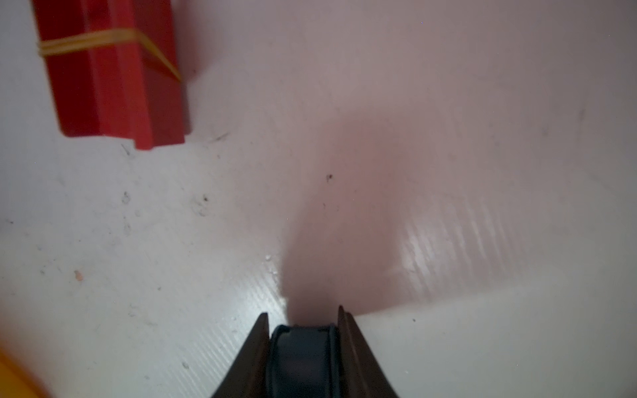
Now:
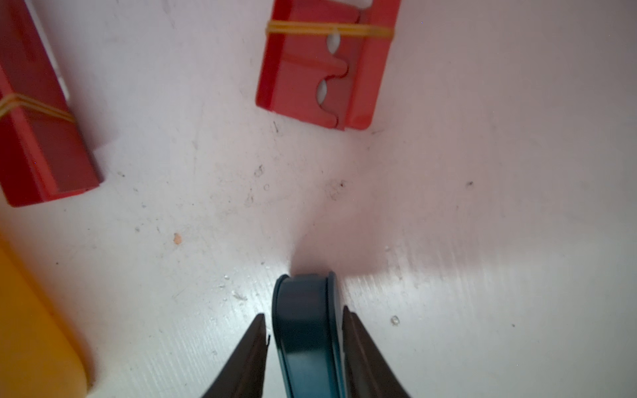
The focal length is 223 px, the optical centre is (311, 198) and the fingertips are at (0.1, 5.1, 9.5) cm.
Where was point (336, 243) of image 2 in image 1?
[218, 260]
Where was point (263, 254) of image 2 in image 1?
[157, 280]
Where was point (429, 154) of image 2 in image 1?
[280, 151]
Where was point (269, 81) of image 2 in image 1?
[77, 107]
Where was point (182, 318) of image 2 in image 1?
[109, 349]
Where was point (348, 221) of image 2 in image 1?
[222, 235]
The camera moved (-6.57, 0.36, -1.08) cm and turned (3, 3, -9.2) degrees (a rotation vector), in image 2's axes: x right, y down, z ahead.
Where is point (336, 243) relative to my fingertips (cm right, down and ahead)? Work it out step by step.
Match in image 1: (218, 260)
Lens distortion: small
Corrected for the turn = (218, 260) rotated by (-3, -3, 9.2) degrees = (192, 257)
Shift in x = 192 - 336 = -144 px
Pixels from centre = 192 - 311 = -119 px
Depth = (focal length * move right - pixels from centre * move ahead) / shift = (223 * (-6.57) - (-119) * (-1.08)) / (-144) = (-1465.11 - 128.52) / (-144) = -1593.63 / (-144) = 11.1 cm
Right of the camera: about 1.3 cm
Down from the camera: about 2.1 cm
From the fingertips = (right, down, depth) - fingertips = (1.3, 2.1, 11.1) - (0.1, 5.1, 9.5) = (1.2, -3.0, 1.6) cm
Between the fingers? no
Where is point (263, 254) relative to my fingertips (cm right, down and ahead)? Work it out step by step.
Match in image 1: (157, 280)
Lens distortion: small
Corrected for the turn = (157, 280) rotated by (-3, -3, 9.2) degrees = (123, 269)
Shift in x = 123 - 263 = -140 px
Pixels from centre = 123 - 311 = -188 px
Depth = (focal length * move right - pixels from centre * move ahead) / shift = (223 * (-6.57) - (-188) * (-1.08)) / (-140) = (-1465.11 - 203.04) / (-140) = -1668.15 / (-140) = 11.9 cm
Right of the camera: about -2.5 cm
Down from the camera: about 2.8 cm
From the fingertips = (right, down, depth) - fingertips = (-2.5, 2.8, 11.9) - (0.1, 5.1, 9.5) = (-2.6, -2.3, 2.4) cm
Between the fingers? no
